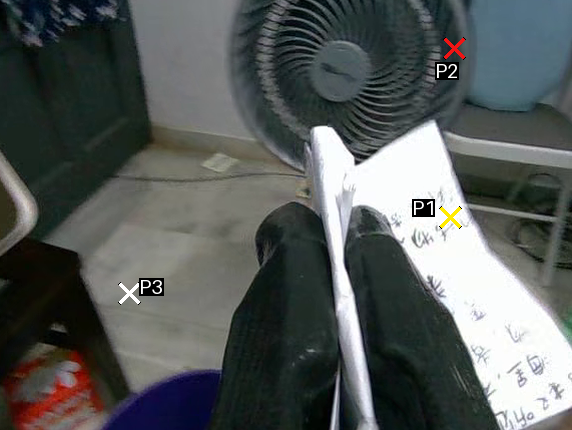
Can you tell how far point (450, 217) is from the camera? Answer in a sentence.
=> Seen from the camera, point (450, 217) lies at a depth of 11.3 centimeters.
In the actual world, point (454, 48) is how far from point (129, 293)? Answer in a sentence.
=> Measured in 3D, the distance from point (454, 48) to point (129, 293) is 90.8 centimeters.
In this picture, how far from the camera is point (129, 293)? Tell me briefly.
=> Judging by eye, point (129, 293) is 101.9 centimeters from the camera.
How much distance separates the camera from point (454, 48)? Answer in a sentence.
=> Seen from the camera, point (454, 48) lies at a depth of 38.9 centimeters.
